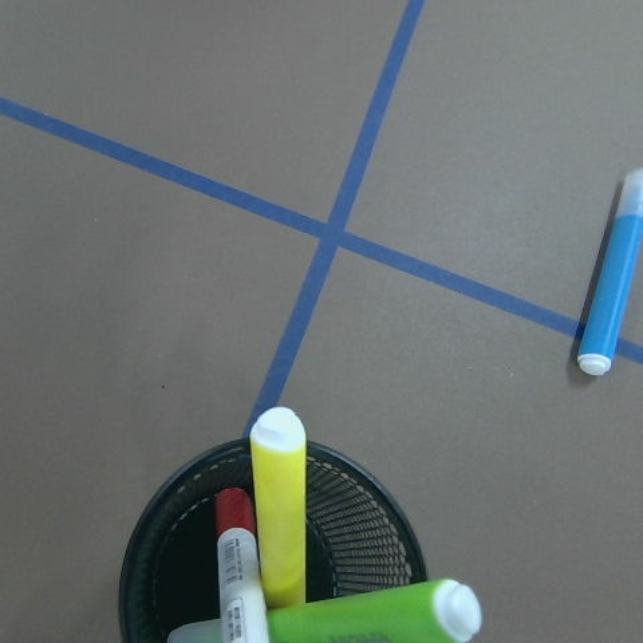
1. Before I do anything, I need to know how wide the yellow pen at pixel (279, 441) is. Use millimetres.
15 millimetres
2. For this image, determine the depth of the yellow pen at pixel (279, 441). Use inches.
6.8 inches
